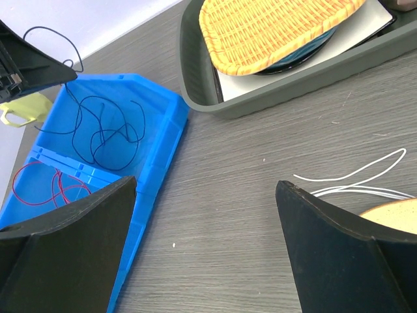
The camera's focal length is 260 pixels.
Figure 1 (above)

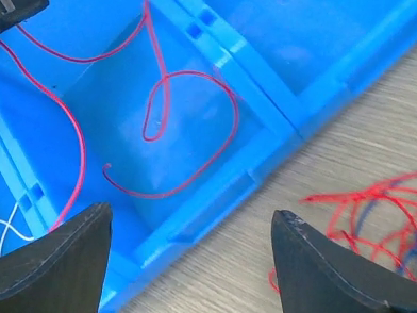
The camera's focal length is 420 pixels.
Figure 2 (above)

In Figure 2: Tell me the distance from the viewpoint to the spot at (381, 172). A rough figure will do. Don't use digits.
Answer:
Two hundred ninety millimetres
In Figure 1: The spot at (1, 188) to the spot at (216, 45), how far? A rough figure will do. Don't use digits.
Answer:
Seven hundred forty-six millimetres
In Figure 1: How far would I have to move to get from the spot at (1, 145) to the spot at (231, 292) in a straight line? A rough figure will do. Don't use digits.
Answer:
Eight hundred eleven millimetres
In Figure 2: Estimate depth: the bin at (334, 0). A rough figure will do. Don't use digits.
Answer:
Three hundred thirty-four millimetres
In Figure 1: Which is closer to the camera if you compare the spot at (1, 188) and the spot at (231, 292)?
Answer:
The spot at (231, 292)
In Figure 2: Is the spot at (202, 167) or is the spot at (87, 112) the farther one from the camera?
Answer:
The spot at (87, 112)
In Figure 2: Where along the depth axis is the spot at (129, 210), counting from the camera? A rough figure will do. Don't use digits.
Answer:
Three hundred forty-two millimetres
